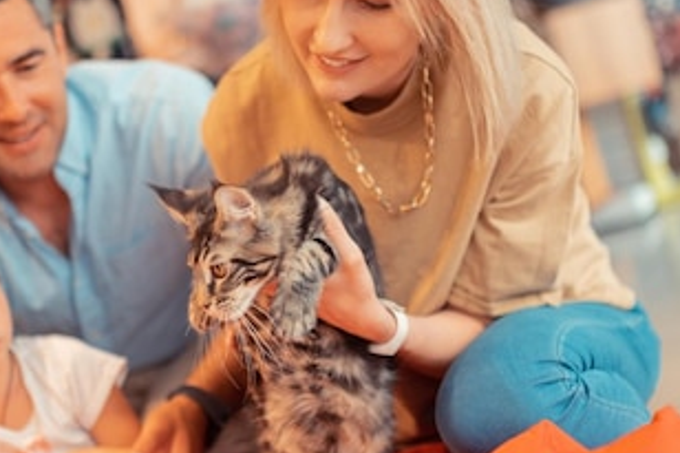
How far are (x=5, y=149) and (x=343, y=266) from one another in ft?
2.80

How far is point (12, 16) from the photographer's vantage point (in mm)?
2038

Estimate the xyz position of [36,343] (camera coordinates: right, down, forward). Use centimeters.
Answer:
(-53, 20, 210)

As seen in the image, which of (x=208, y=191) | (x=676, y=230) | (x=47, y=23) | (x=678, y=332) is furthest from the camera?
(x=676, y=230)

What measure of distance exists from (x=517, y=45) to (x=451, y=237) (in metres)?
0.29

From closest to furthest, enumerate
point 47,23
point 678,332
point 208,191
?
point 208,191
point 47,23
point 678,332

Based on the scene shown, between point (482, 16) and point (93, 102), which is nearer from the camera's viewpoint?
point (482, 16)

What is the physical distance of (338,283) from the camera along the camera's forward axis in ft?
5.05

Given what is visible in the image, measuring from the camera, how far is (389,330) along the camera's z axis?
162cm

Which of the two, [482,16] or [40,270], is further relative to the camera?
[40,270]

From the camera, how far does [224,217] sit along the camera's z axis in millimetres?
1451

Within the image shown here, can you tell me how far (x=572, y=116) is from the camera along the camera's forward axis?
1804mm

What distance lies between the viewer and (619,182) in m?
7.41

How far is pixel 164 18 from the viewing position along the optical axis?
4330mm

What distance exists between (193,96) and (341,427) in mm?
960

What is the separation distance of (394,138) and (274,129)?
0.71 ft

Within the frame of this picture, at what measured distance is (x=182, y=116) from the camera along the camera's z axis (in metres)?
2.31

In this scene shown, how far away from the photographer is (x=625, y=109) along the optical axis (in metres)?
6.35

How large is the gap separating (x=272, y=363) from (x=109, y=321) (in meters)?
0.75

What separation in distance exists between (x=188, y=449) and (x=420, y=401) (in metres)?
0.37

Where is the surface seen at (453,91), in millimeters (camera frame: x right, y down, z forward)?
(156, -186, 1728)

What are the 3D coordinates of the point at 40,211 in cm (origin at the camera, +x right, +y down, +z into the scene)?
(-56, -3, 229)

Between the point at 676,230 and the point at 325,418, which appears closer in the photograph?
the point at 325,418
